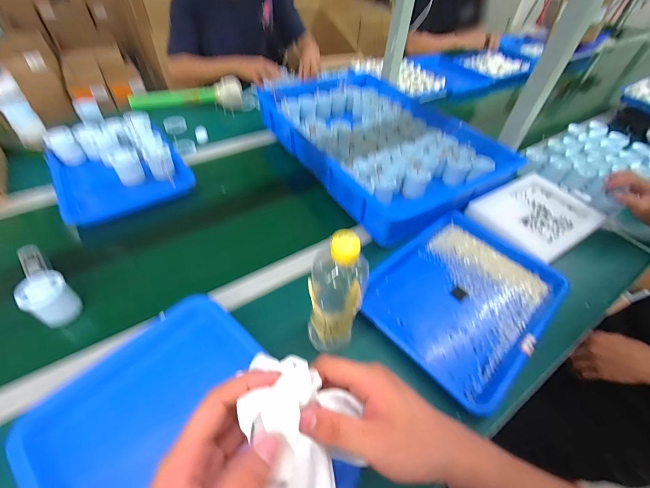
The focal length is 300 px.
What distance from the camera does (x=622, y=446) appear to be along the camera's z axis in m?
0.551

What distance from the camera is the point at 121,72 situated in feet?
7.286

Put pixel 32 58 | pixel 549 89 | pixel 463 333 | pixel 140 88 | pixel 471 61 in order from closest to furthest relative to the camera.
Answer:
pixel 463 333 → pixel 549 89 → pixel 471 61 → pixel 32 58 → pixel 140 88

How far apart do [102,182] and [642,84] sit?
5.942 ft

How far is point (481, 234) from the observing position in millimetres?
621

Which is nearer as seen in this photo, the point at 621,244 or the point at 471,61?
the point at 621,244

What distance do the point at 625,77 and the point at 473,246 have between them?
220.5cm

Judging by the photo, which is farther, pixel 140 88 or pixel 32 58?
pixel 140 88

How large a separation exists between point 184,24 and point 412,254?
1.142 metres

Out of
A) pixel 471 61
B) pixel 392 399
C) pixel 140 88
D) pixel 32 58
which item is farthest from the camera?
pixel 140 88

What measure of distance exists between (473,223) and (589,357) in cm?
31.4

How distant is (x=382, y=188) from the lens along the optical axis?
635mm

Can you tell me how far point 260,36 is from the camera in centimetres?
116.6

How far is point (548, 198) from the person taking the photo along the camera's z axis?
70.3cm

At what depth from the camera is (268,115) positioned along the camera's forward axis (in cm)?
83.3

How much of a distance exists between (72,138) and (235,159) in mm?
580

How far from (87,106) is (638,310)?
1.369 metres

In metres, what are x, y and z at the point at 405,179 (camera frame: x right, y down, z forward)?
(0.184, -0.146, 0.680)

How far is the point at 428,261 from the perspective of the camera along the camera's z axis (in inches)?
22.79

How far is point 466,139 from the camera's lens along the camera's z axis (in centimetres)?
75.4

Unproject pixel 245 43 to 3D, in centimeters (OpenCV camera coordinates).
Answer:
(-31.2, -78.4, 116.8)

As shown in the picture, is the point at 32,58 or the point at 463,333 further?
the point at 32,58

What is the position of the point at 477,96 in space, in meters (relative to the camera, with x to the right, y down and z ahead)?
(0.671, -0.649, 1.316)
